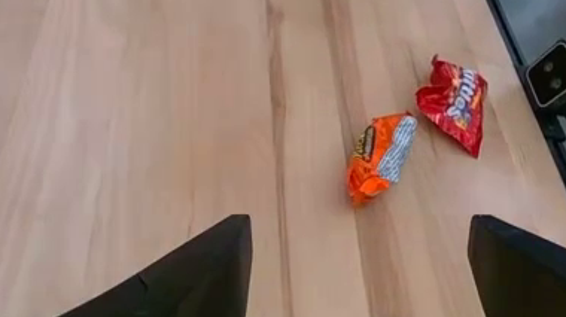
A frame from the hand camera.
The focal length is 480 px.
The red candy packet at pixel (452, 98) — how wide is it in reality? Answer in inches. about 2.1in
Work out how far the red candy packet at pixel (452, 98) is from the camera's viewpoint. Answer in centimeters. about 35.8cm
